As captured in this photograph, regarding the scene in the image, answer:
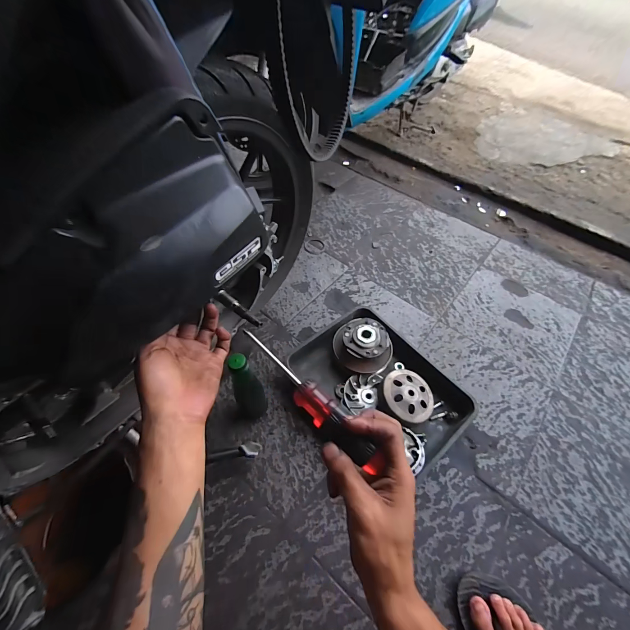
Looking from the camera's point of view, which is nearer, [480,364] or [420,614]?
[420,614]

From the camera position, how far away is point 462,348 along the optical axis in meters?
0.744

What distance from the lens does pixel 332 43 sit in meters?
0.402

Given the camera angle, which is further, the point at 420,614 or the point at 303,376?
the point at 303,376

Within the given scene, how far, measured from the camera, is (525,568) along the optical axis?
19.51 inches

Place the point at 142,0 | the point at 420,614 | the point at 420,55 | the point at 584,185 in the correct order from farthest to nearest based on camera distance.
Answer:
the point at 584,185
the point at 420,55
the point at 420,614
the point at 142,0

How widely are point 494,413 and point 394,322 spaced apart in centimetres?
29.8

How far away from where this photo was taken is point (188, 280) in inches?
9.80

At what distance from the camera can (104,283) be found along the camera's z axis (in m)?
0.207

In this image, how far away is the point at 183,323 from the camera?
1.094ft

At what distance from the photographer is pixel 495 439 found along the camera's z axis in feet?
2.021

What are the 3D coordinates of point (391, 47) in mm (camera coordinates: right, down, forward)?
(288, -1004, 1108)

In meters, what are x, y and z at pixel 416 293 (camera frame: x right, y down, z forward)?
(0.289, -0.062, 0.844)

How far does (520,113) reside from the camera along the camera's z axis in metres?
1.686

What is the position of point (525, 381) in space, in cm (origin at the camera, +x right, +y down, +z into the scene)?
(49.5, 15.5, 69.5)

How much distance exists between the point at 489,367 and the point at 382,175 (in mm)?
917

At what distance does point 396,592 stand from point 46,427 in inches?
14.56

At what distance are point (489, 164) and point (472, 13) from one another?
575 millimetres

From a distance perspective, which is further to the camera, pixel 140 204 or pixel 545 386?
pixel 545 386

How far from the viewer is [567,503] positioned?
0.550m

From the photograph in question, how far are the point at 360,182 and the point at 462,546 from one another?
3.759 ft

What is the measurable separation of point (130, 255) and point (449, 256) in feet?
3.042

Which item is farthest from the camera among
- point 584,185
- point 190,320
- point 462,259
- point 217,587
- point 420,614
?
point 584,185
